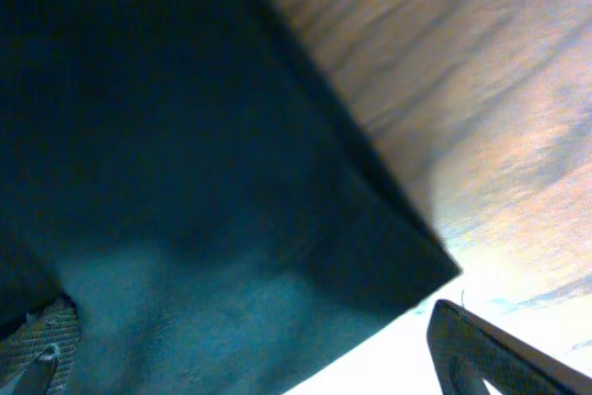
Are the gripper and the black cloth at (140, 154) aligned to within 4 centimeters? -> No.
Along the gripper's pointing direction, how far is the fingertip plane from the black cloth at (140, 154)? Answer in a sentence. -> The forward distance from the fingertips along the gripper's pointing direction to the black cloth at (140, 154) is 0.2 inches.
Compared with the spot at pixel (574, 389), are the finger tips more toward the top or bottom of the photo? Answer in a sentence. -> The finger tips are closer to the top edge than the spot at pixel (574, 389).
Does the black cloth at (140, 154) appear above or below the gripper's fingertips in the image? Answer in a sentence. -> The black cloth at (140, 154) appears above the gripper's fingertips in the image.
